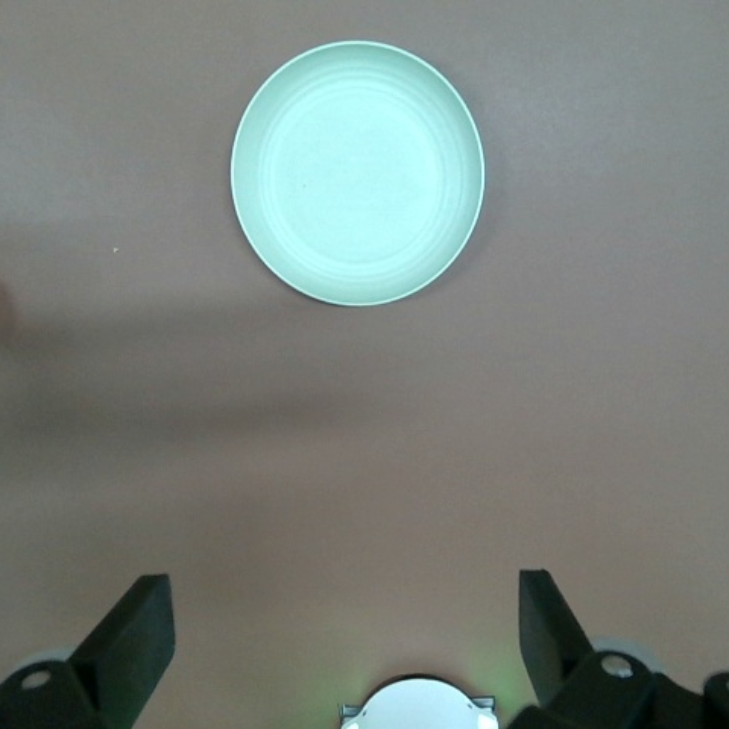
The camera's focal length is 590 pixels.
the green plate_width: 22.6 cm
